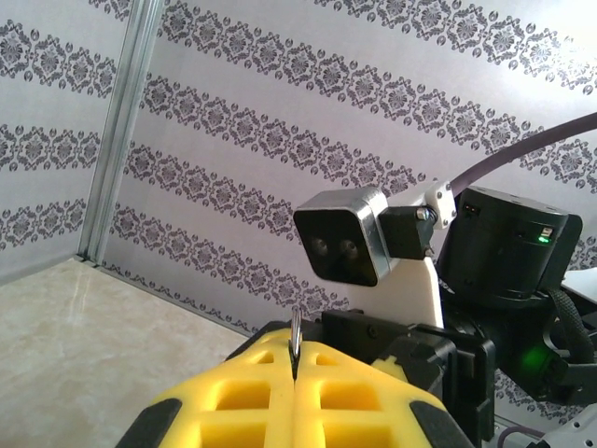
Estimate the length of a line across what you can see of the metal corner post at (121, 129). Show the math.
Actual size ≈ 4.6 cm
Edge pixels: (106, 126), (131, 132)
Size in the image = sqrt((131 - 106)^2 + (132 - 126)^2) = 26 px
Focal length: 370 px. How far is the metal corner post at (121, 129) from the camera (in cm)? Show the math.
Distance = focal length * actual size / size in the image = 370 * 4.6 / 26 = 65.5 cm
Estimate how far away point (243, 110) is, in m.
0.668
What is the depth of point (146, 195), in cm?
73.8
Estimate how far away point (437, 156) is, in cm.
62.1
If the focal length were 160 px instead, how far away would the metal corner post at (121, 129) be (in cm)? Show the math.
Distance = focal length * actual size / size in the image = 160 * 4.6 / 26 = 28.3 cm
